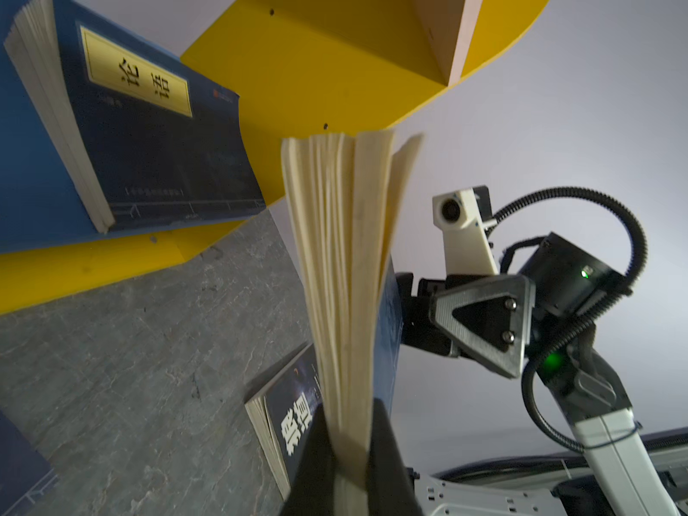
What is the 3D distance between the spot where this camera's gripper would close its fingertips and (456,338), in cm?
11.3

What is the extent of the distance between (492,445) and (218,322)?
684 millimetres

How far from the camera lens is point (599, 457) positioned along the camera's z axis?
29.8cm

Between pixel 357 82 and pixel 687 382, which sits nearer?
pixel 357 82

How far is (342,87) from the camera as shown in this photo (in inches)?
11.93

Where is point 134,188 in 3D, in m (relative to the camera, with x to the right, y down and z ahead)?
(-0.147, -0.046, 0.201)

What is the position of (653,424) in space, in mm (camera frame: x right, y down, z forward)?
(637, 320, 602)

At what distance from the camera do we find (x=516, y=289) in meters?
0.196

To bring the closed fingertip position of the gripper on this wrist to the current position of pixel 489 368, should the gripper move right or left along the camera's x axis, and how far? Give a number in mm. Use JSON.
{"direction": "right", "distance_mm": 99}

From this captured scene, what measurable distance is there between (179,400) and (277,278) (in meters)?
0.300

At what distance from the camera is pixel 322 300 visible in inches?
2.82

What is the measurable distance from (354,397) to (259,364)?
1.442 ft

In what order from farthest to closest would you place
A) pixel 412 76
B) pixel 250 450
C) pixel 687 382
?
pixel 687 382 → pixel 250 450 → pixel 412 76

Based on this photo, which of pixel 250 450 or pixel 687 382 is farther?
pixel 687 382

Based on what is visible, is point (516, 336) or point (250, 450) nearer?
point (516, 336)

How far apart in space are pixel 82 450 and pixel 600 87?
89.6 cm

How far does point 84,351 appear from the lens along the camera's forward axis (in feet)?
0.905

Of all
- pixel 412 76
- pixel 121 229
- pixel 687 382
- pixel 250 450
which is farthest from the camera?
pixel 687 382

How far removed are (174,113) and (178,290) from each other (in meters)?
0.226

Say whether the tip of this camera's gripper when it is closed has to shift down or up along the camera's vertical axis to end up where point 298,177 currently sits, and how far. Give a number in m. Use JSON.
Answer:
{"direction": "up", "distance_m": 0.068}

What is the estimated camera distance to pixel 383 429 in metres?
0.078

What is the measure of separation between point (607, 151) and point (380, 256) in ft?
2.384

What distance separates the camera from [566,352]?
279mm

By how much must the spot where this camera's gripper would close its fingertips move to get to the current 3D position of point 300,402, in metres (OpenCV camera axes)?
(-0.072, 0.176, 0.394)

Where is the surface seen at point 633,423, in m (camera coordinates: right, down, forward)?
(0.283, 0.152, 0.286)

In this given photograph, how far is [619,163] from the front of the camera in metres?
0.558

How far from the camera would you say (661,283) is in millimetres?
566
